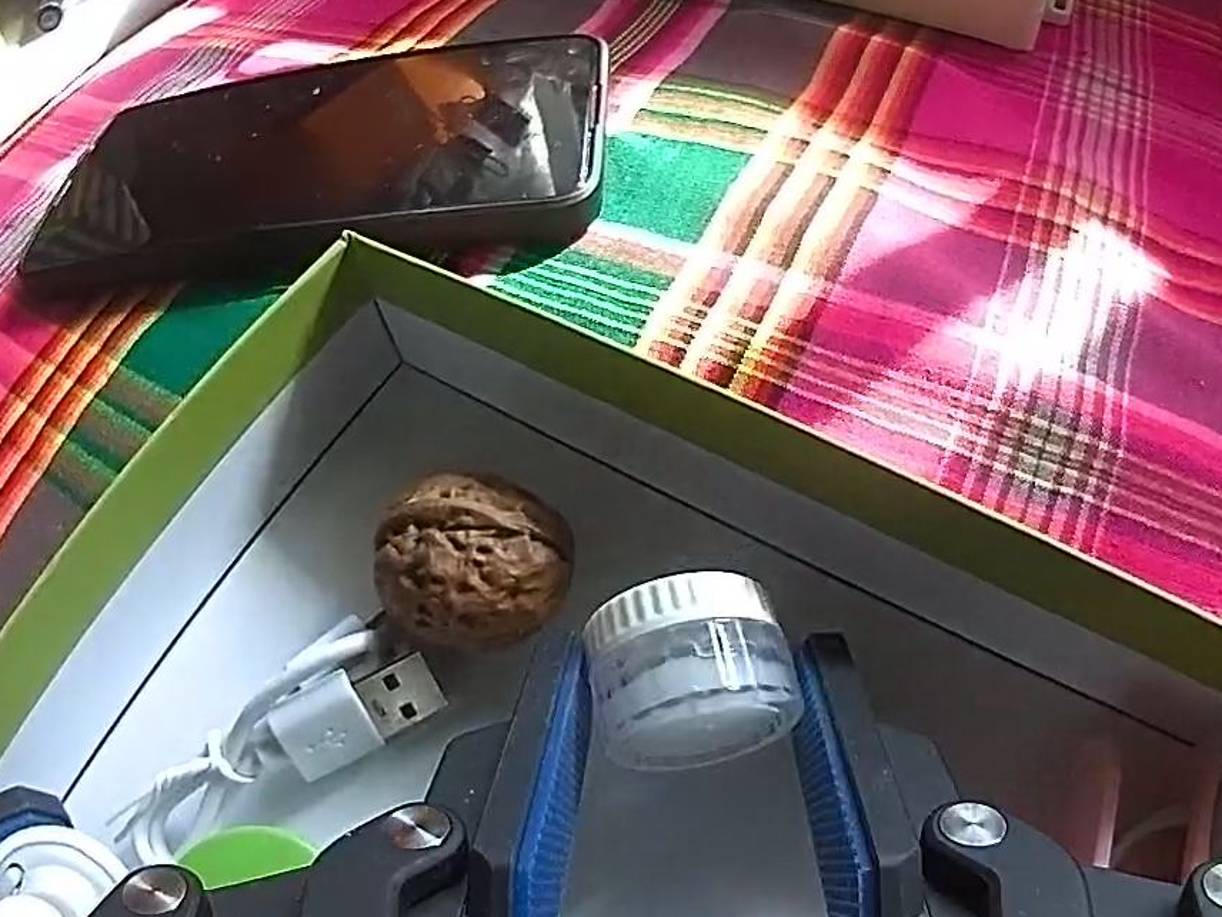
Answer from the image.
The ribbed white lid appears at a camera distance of 0.11 m.
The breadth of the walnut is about 0.03 m.
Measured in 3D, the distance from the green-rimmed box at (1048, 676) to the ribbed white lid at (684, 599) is 0.06 m.
